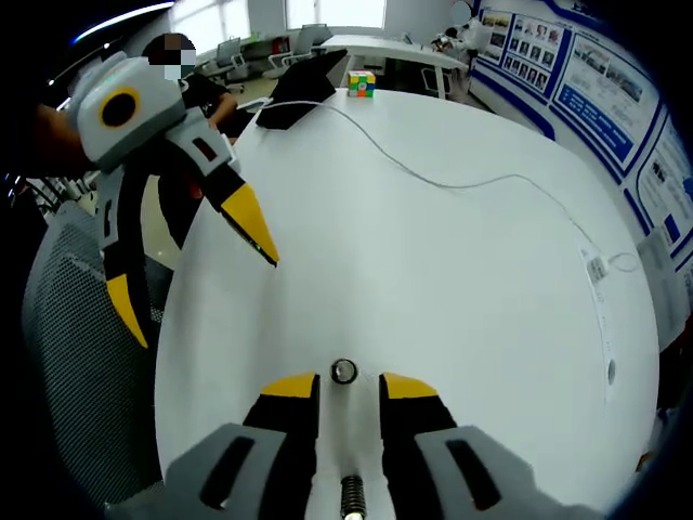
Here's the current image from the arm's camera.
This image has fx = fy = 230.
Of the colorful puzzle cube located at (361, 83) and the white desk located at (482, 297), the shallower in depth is the white desk.
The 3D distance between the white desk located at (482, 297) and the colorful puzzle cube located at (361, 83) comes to 19.0 inches.
